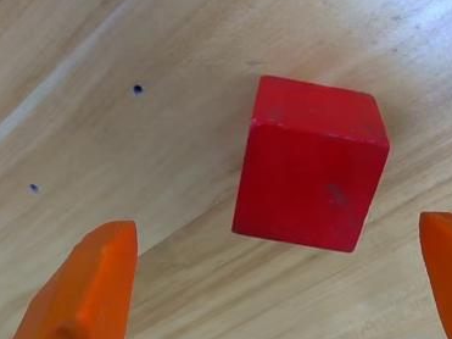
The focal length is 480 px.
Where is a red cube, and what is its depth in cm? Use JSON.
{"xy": [312, 161], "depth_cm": 13.7}
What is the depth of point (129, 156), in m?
0.19
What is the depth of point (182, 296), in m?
0.23
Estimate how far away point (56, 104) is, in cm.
17.9
